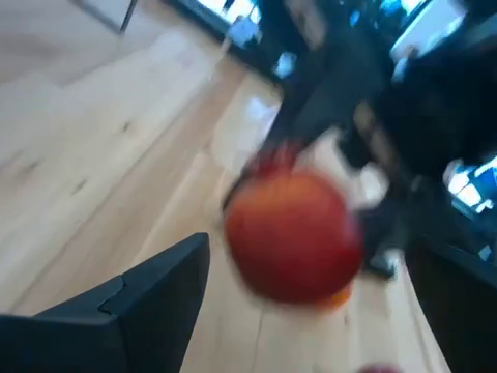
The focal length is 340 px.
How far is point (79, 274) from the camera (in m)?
0.169
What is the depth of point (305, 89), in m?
0.137
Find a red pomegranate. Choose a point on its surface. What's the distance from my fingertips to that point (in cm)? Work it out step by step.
Where the fingertips would meet: pixel (315, 249), depth ≈ 11.0 cm
Red pomegranate: pixel (294, 236), depth ≈ 10.1 cm
Ahead = object depth − fingertip depth = 10.1 − 11.0 = -0.9 cm
Right of the fingertips ≈ -0.7 cm
Down from the fingertips ≈ -0.5 cm
Total distance = √(ahead² + right² + down²) = √((-0.9)² + (-0.7)² + (-0.5)²) = 1.2 cm
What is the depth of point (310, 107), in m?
0.132
